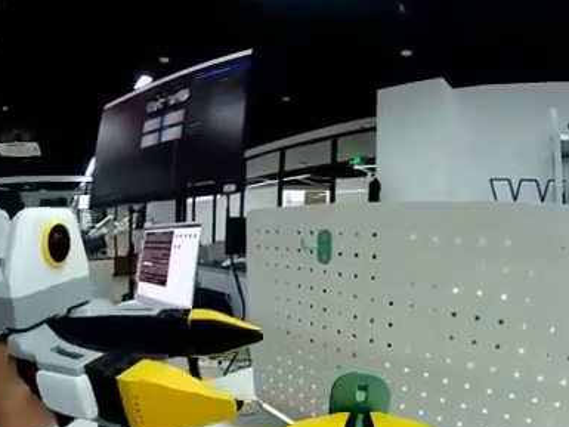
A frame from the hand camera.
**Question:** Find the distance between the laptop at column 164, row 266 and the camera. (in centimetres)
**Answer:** 86.3 centimetres

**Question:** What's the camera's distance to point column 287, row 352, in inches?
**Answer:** 18.2 inches

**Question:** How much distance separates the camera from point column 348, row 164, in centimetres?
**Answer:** 419.1 centimetres

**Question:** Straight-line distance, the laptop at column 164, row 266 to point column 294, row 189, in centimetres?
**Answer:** 402.9 centimetres

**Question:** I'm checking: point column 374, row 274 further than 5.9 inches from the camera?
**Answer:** yes

